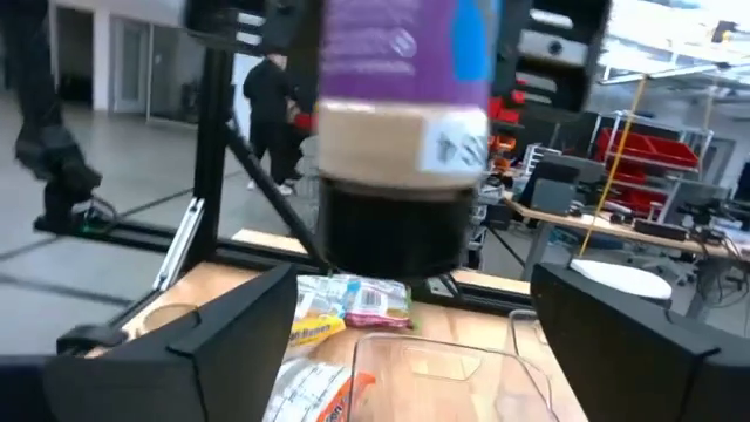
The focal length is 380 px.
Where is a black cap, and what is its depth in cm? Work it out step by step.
Position in the image: (393, 229)
Edges: (391, 278), (397, 190)
Apparent size = sqrt((397 - 391)^2 + (278 - 190)^2) = 88 px
Real size ≈ 2.1 cm
Depth = focal length * real size / apparent size = 380 * 2.1 / 88 = 9.1 cm
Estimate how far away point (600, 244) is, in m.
3.07
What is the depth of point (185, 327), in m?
0.07
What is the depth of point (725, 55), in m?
4.12
